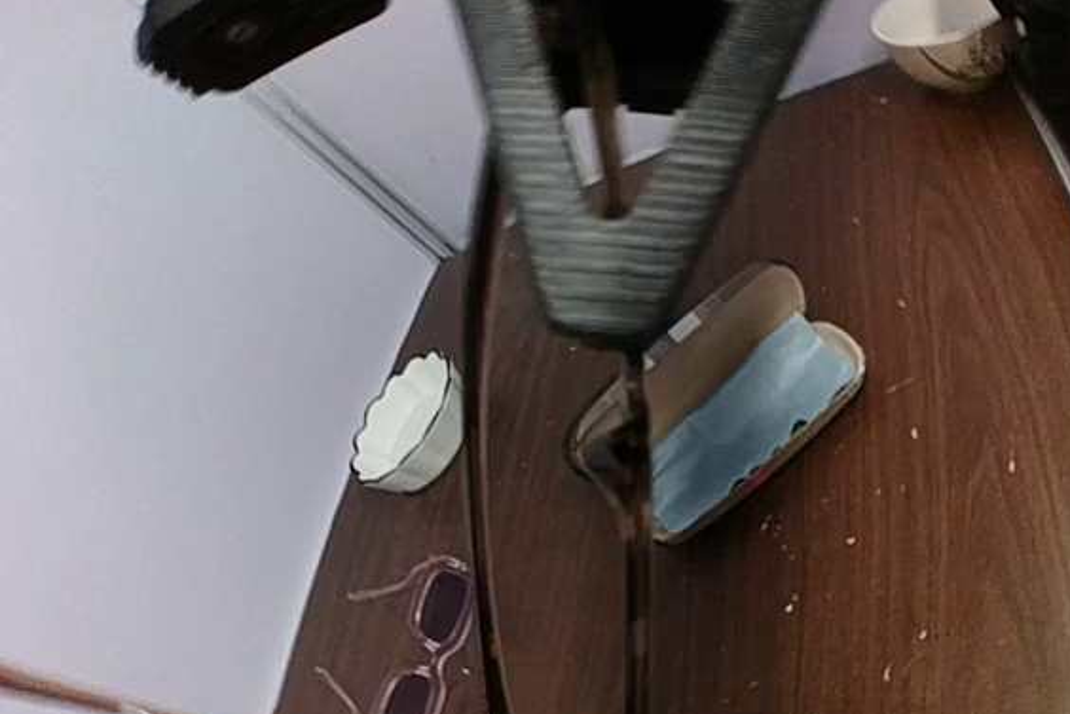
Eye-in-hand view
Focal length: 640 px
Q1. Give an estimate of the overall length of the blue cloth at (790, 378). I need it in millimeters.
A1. 134

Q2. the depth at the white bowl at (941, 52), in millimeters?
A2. 355

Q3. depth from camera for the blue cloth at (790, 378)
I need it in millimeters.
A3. 348

